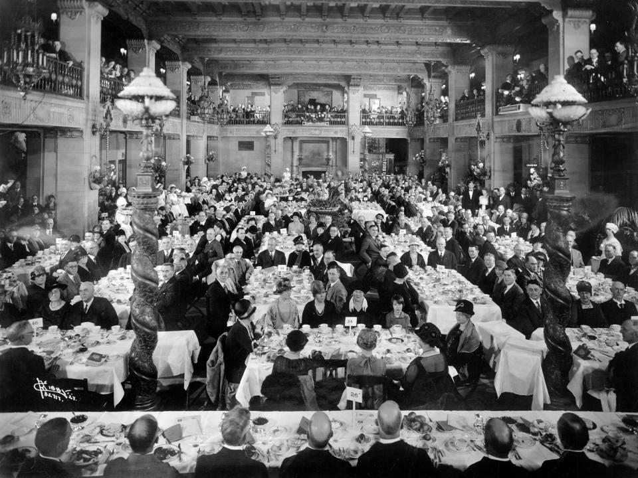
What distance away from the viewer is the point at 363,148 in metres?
33.7

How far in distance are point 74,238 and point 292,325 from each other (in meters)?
4.80

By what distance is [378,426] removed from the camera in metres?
4.20

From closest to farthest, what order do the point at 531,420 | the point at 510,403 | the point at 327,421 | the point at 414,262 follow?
the point at 327,421 → the point at 531,420 → the point at 510,403 → the point at 414,262

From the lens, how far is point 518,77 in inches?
697

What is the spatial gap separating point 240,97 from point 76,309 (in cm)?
3045

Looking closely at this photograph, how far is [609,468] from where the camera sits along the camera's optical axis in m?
3.92

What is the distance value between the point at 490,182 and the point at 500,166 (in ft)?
2.28

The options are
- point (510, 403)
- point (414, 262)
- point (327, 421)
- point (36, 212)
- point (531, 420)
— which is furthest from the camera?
point (36, 212)

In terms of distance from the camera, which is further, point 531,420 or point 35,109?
point 35,109

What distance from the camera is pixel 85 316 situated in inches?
265

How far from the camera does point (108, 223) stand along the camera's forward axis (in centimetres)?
1105

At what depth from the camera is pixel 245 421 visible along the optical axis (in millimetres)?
3762

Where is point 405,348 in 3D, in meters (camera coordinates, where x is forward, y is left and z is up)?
(6.06, -1.03, -1.31)

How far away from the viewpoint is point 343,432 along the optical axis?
436 centimetres

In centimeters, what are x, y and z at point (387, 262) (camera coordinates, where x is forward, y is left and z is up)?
(882, -120, -41)

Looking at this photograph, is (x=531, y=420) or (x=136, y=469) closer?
(x=136, y=469)

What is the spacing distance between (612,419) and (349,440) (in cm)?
243

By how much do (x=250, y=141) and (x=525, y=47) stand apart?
62.7 feet

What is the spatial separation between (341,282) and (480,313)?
2.14m

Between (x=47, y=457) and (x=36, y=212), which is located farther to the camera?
(x=36, y=212)

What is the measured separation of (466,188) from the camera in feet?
67.1

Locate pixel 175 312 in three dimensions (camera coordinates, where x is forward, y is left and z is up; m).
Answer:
(7.93, 2.25, -1.15)
